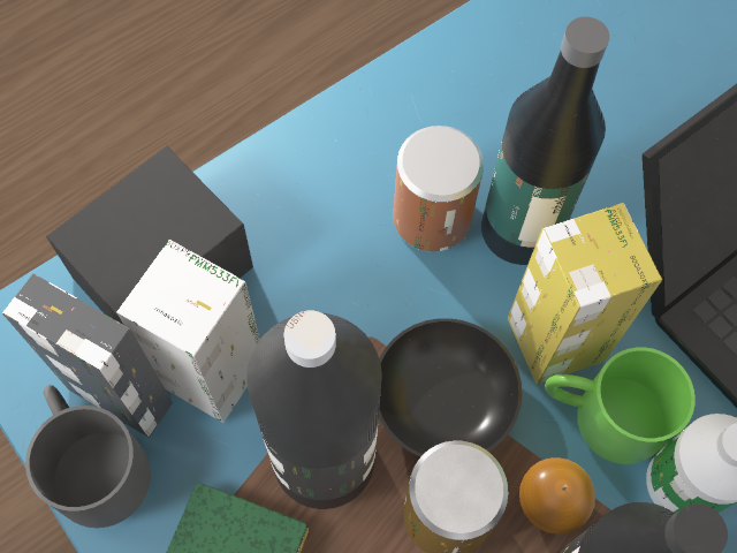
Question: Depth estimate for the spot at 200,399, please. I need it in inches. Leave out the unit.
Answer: 33.8

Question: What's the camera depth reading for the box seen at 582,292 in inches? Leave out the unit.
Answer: 29.4

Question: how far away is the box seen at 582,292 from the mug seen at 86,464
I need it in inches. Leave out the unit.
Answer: 17.4

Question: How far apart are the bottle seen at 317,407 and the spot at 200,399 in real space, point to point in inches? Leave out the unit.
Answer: 9.7

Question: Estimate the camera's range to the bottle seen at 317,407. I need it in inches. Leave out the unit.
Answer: 25.1

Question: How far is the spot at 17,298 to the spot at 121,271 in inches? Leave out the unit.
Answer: 4.9

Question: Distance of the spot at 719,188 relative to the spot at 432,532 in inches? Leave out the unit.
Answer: 14.9

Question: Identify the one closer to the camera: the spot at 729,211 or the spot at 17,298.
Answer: spot at 17,298

